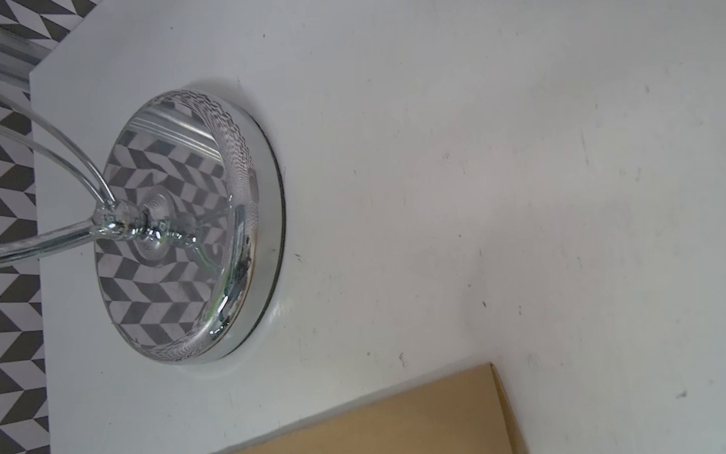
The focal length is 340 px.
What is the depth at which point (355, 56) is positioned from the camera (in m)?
0.21

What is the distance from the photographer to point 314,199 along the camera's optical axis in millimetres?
214

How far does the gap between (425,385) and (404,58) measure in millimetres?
155

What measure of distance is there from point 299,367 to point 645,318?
17.7 cm

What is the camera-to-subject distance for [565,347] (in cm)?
11.8

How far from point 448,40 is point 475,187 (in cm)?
7.0

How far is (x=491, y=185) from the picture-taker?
148mm

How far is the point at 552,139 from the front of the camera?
0.14 meters

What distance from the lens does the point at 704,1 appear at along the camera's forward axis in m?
0.11

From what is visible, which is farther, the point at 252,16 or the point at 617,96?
the point at 252,16

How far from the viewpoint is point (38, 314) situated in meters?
0.44

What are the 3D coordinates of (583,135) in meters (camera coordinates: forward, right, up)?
(0.128, 0.089, 0.035)

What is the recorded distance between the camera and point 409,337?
16.3cm

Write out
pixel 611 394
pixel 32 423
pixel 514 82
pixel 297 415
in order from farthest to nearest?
pixel 32 423
pixel 297 415
pixel 514 82
pixel 611 394

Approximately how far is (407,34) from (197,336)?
0.680ft

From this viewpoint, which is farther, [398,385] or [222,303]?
[222,303]

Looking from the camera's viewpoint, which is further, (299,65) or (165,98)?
(165,98)

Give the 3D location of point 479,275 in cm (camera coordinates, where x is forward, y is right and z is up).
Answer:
(14.5, 5.3, -2.0)

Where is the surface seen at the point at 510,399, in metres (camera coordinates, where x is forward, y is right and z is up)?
(0.127, 0.062, -0.068)

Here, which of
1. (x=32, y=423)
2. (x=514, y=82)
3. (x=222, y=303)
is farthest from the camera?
(x=32, y=423)

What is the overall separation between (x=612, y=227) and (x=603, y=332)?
3.8 cm

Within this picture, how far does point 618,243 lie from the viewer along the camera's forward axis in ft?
0.37

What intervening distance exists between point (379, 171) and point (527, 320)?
10.3 cm
